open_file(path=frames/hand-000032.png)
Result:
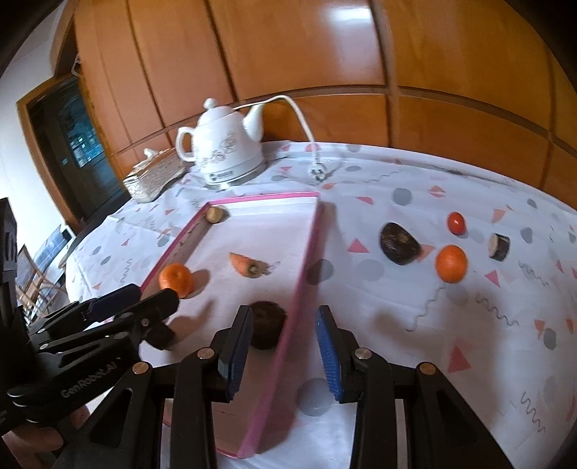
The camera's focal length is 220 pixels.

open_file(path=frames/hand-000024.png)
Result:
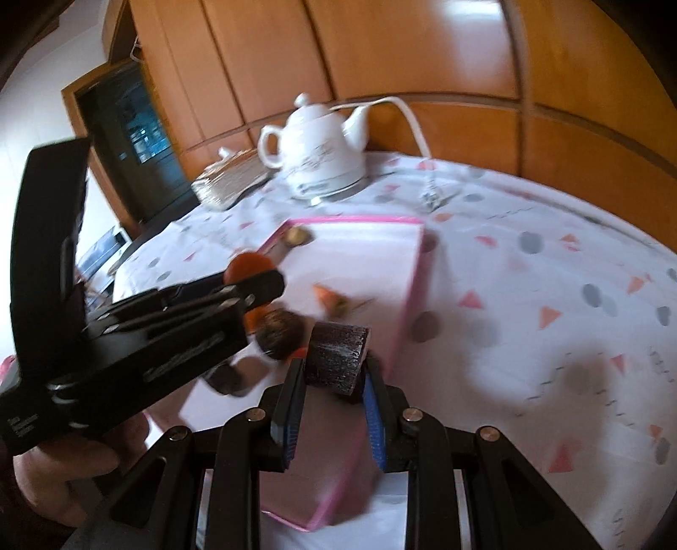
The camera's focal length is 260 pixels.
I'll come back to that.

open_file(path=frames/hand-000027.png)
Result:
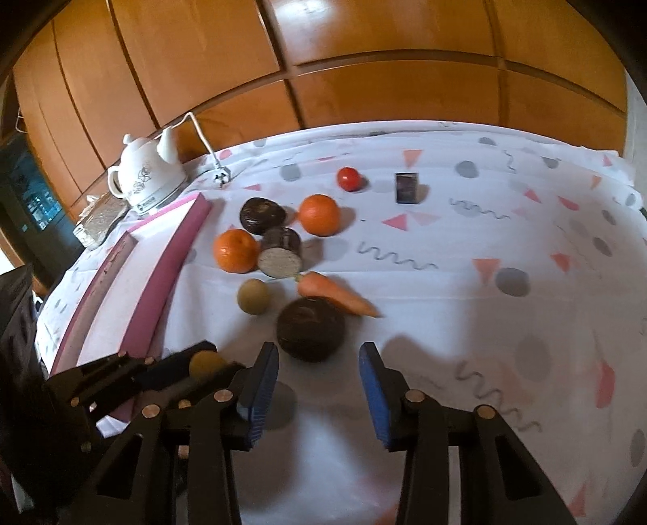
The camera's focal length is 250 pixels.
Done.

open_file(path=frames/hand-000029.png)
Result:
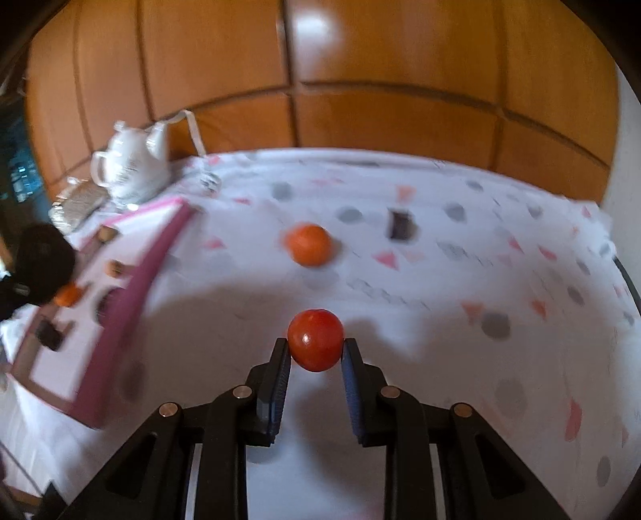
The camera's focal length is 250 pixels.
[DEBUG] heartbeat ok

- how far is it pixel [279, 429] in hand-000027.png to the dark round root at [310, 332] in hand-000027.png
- 6.0 cm
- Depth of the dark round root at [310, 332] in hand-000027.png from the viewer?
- 14.1 cm
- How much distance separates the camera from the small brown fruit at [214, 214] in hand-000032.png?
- 33.5 cm
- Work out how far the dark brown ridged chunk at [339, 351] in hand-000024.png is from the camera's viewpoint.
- 11.0 cm
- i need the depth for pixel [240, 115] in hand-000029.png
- 40.5 cm
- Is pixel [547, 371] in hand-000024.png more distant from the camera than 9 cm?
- yes
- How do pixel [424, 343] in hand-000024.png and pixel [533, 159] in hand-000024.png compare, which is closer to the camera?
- pixel [424, 343] in hand-000024.png
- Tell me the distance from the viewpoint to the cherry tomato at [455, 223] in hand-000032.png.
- 22.6 cm
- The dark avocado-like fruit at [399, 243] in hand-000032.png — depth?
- 21.2 cm
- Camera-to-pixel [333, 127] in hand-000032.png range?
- 42.7 cm
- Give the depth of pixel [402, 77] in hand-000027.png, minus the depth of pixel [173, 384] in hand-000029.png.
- 16.2 cm
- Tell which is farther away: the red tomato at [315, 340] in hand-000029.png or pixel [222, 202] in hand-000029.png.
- pixel [222, 202] in hand-000029.png
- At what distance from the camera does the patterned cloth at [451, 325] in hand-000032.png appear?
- 15.6 cm
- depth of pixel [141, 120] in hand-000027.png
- 44.0 cm
